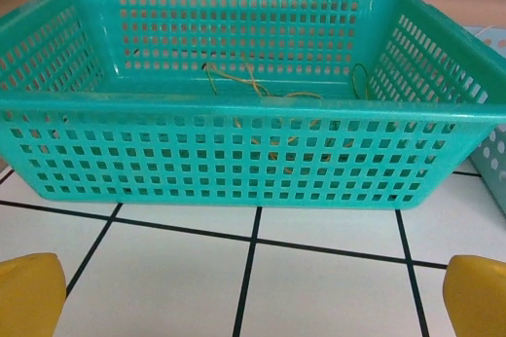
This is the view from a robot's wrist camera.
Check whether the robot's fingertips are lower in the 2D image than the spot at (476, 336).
No
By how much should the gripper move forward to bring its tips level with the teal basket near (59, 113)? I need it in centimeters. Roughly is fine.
Around 12 centimeters
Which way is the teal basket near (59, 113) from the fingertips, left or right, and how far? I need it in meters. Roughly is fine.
Left 0.10 meters
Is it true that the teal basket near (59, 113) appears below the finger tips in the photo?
No
